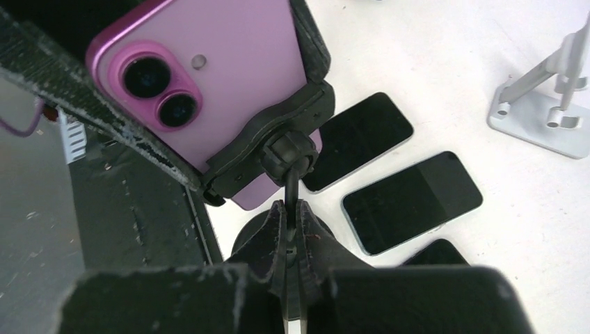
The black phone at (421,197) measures 70 millimeters across.
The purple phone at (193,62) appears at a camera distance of 103 millimeters.
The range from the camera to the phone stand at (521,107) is 354 millimeters.
